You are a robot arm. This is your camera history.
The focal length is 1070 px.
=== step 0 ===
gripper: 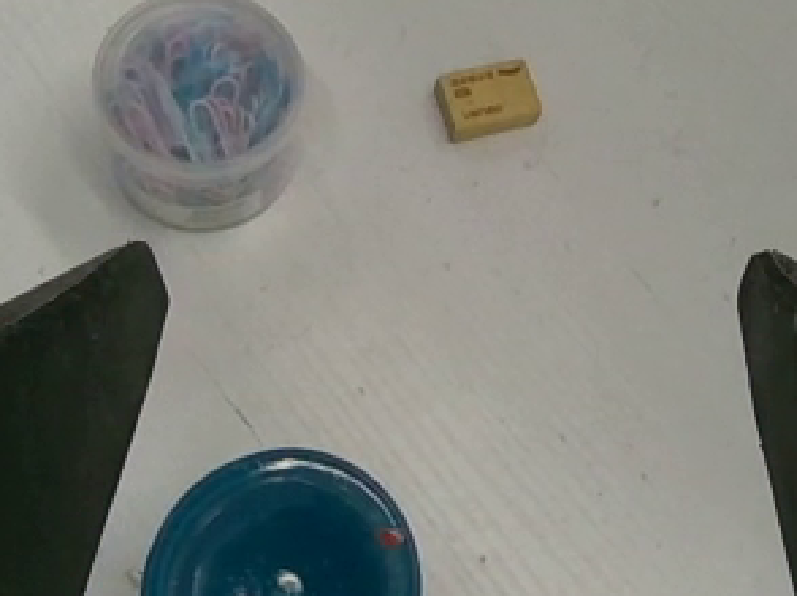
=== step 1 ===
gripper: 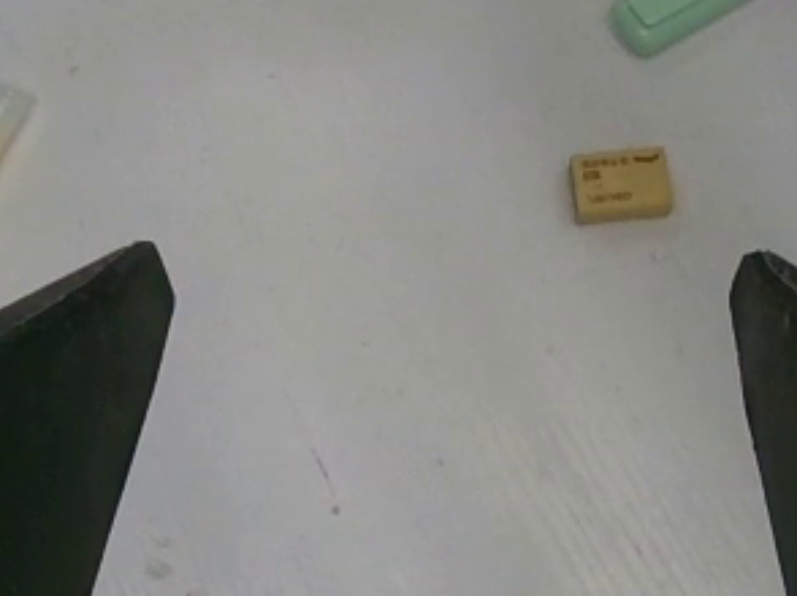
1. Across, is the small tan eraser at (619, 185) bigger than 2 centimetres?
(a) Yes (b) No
a
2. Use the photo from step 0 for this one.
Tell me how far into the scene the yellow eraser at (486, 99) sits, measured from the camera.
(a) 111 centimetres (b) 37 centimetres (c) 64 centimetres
b
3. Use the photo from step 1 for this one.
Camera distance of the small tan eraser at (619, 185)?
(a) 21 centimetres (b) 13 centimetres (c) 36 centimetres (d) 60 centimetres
c
